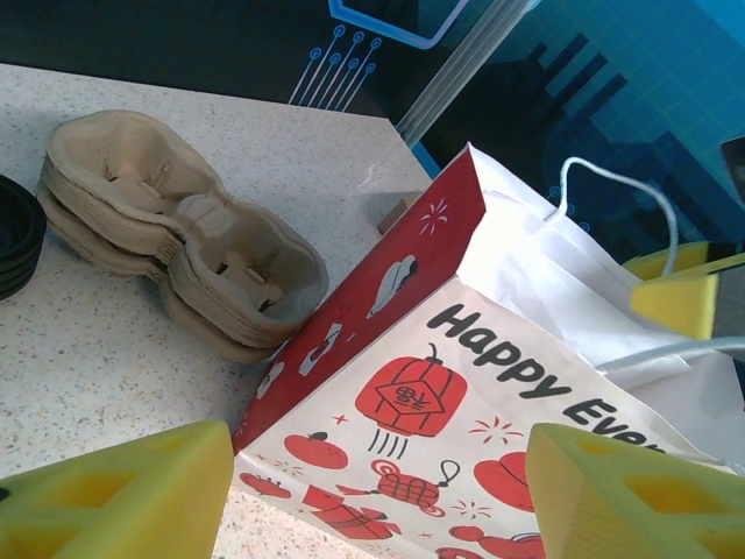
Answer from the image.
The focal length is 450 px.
Let me know the length of the brown pulp cup carrier. Round it. Reply in plain English.
Answer: Along its longest axis, the brown pulp cup carrier measures 0.21 m.
In the real world, how wide is the brown pulp cup carrier? Round it. Reply in plain English.
Answer: In reality, the brown pulp cup carrier is 0.10 m wide.
